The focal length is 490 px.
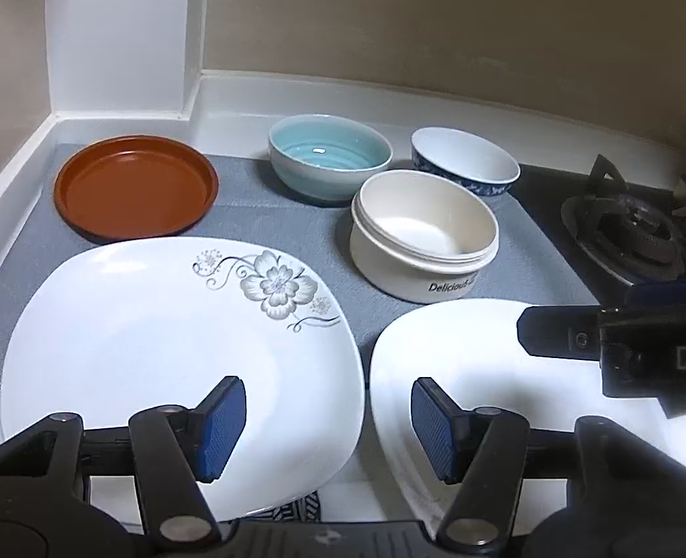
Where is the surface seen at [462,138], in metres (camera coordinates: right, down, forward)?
(0.136, -0.158, 0.524)

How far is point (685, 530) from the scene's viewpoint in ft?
0.17

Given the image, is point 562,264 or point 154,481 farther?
point 562,264

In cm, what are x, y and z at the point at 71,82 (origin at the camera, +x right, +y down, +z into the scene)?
(-27.7, -20.0, 41.2)

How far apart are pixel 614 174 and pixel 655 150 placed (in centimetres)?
35.2

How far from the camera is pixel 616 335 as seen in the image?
0.13 metres

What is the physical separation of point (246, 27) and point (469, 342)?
0.47 m

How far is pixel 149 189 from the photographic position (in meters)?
0.42

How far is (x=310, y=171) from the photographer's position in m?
0.43

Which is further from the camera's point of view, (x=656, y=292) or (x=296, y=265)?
(x=296, y=265)

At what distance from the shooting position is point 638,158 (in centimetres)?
76.6

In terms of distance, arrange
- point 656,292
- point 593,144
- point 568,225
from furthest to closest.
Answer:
point 593,144 > point 568,225 > point 656,292

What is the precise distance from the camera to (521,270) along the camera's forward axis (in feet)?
1.45

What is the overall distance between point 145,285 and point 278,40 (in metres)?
0.40

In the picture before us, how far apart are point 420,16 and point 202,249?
1.461 feet

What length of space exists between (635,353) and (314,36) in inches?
22.58

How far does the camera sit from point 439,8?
1.864 feet

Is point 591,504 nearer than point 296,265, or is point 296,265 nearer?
point 591,504

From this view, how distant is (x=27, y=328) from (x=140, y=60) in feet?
0.97

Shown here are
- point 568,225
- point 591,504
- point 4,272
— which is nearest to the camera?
point 591,504

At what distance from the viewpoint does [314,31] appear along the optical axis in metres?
0.57

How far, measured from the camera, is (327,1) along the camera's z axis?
543 millimetres

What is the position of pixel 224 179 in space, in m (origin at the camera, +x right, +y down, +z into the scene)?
(-0.116, -0.098, 0.463)
